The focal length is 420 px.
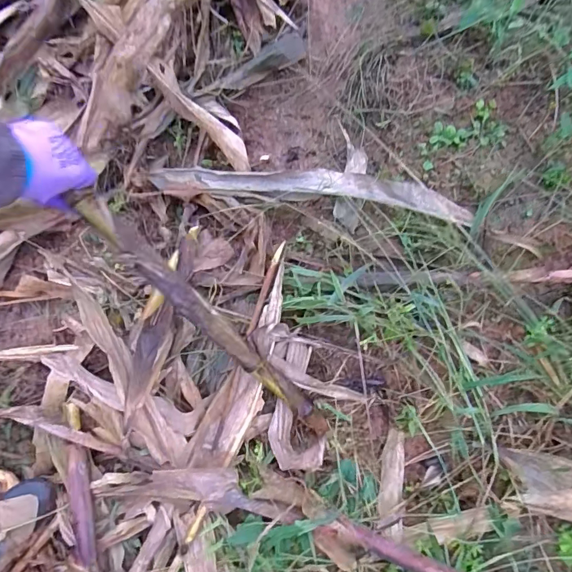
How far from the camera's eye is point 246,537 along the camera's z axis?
607mm

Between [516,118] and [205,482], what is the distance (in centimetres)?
82.7

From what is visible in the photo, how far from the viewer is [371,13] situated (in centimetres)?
92.6

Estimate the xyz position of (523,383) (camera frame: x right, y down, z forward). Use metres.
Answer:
(0.364, 0.150, 0.649)

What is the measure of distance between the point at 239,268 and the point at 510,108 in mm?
599

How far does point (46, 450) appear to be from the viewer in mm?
742

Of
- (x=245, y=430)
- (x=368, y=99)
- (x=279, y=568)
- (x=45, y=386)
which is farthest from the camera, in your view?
(x=368, y=99)

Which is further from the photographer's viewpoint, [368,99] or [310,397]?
[368,99]

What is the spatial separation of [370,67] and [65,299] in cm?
76.6

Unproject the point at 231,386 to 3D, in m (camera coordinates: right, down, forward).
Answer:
(-0.089, 0.164, 0.691)

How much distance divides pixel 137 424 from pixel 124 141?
0.588m

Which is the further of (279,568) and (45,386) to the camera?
(45,386)

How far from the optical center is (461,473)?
2.140ft

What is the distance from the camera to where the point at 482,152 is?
2.538 feet

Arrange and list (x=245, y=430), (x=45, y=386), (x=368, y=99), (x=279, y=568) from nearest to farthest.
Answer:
(x=279, y=568)
(x=245, y=430)
(x=45, y=386)
(x=368, y=99)

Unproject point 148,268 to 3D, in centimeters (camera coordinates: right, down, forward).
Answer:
(-18.3, -2.3, 56.1)

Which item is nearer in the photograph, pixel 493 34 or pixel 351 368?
pixel 351 368

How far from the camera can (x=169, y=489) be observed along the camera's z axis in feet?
2.162

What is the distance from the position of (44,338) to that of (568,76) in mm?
968

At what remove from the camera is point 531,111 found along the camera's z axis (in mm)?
772

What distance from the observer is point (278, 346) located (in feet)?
2.232

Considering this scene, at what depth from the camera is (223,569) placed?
63.5cm

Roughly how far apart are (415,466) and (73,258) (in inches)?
29.89
